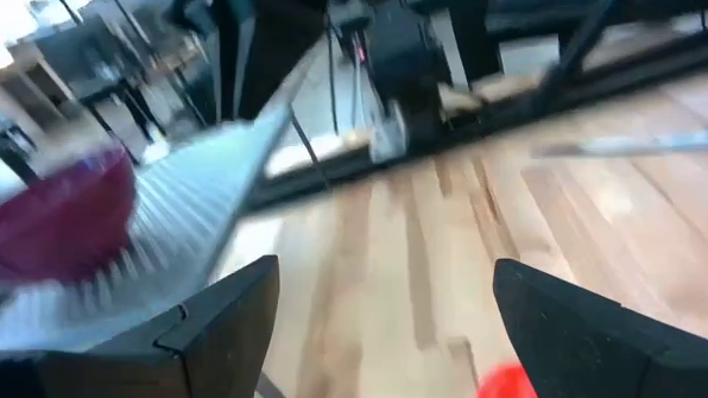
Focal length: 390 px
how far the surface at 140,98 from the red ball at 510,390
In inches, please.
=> 176.4 in or so.
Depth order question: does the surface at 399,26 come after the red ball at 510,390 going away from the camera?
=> Yes
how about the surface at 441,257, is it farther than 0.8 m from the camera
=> No
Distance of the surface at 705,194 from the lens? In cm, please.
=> Roughly 30.6 cm from the viewpoint.
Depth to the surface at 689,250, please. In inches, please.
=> 10.8 in.
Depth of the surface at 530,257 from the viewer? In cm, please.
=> That's 32.4 cm.
